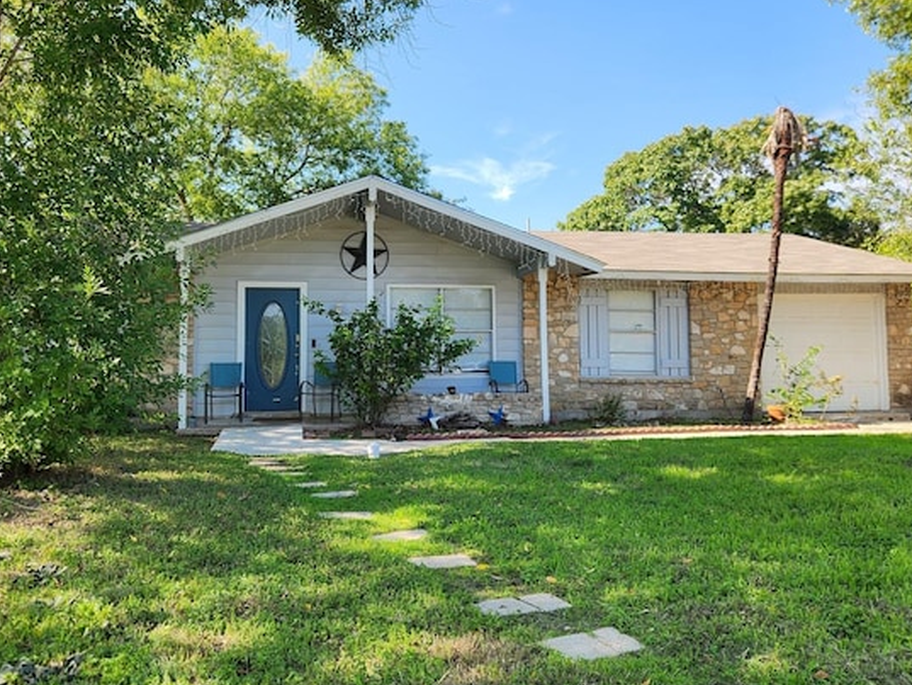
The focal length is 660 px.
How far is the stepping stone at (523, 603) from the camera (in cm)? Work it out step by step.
Edge pixels: (478, 608), (565, 601)
Actual span: about 35.7 cm
Apparent span = sqrt((565 - 478)^2 + (608 - 601)^2) = 87 px
Distance from the camera = focal length * actual span / apparent span = 660 * 35.7 / 87 = 270.8 cm
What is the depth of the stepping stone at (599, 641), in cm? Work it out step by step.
Edge pixels: (543, 643), (643, 647)
Actual span: about 35.2 cm
Apparent span = sqrt((643 - 543)^2 + (647 - 643)^2) = 100 px
Distance from the camera = focal length * actual span / apparent span = 660 * 35.2 / 100 = 232.3 cm
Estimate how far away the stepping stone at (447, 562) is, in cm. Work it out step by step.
Edge pixels: (411, 563), (475, 561)
Actual span: about 32.0 cm
Apparent span = sqrt((475 - 411)^2 + (563 - 561)^2) = 64 px
Distance from the camera = focal length * actual span / apparent span = 660 * 32.0 / 64 = 330.0 cm
